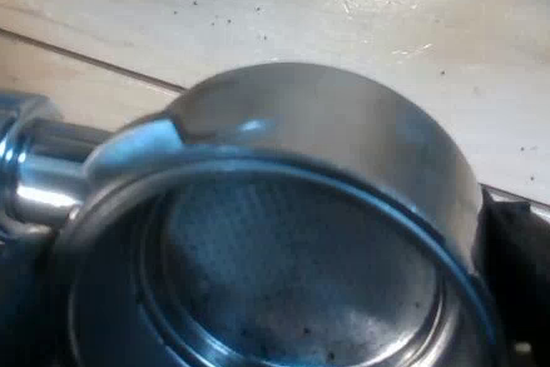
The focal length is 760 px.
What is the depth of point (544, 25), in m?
0.212
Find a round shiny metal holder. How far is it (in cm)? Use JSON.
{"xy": [273, 247], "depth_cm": 12.1}
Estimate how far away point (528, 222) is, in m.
0.100
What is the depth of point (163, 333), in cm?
12.3
